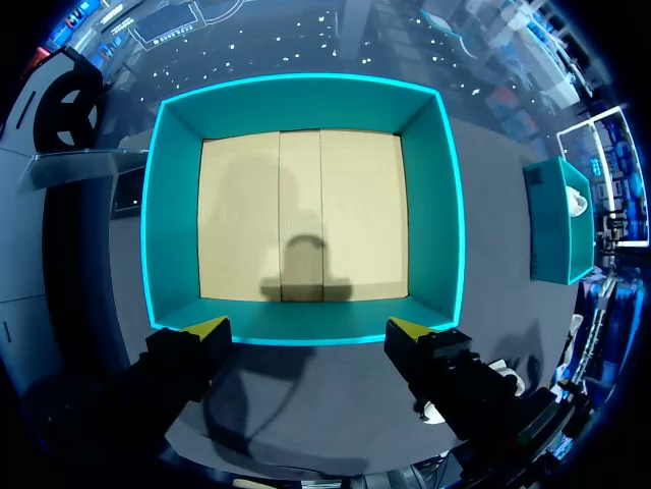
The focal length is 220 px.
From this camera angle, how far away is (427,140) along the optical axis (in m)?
0.245

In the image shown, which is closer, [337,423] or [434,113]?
[434,113]

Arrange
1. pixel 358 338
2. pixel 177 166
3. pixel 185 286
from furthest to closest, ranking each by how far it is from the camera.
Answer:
1. pixel 185 286
2. pixel 177 166
3. pixel 358 338

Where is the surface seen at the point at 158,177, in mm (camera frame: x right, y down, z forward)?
(-204, -84, 210)

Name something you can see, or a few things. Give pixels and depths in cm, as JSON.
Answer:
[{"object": "tan cardboard floor", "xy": [305, 215], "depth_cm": 33.0}]

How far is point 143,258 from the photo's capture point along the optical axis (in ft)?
0.630

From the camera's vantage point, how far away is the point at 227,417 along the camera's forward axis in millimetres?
333

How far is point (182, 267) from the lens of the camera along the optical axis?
0.278 metres

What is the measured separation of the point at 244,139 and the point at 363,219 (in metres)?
0.242

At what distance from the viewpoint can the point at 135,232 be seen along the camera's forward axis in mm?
323

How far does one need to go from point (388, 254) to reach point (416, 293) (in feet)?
0.262

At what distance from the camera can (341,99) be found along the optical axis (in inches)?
9.43

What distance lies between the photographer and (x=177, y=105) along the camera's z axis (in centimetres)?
19.9

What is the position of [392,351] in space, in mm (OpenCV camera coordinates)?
(38, 56, 97)

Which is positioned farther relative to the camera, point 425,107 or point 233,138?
point 233,138

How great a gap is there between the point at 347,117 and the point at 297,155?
3.96 inches

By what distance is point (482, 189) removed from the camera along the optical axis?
345 millimetres

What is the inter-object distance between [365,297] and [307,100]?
30.7 centimetres
